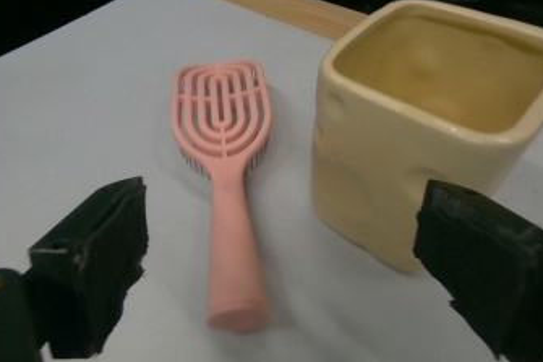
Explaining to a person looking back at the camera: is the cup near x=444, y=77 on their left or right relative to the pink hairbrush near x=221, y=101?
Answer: Left
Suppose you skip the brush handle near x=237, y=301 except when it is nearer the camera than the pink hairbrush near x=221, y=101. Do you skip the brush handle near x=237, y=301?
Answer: No
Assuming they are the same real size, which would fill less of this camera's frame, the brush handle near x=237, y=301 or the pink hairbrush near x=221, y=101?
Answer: The pink hairbrush
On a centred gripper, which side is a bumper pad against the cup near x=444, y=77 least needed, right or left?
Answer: Left
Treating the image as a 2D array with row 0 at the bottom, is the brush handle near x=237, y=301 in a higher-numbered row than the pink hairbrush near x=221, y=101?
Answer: No
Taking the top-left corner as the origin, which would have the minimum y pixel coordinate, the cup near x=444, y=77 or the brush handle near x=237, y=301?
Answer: The cup
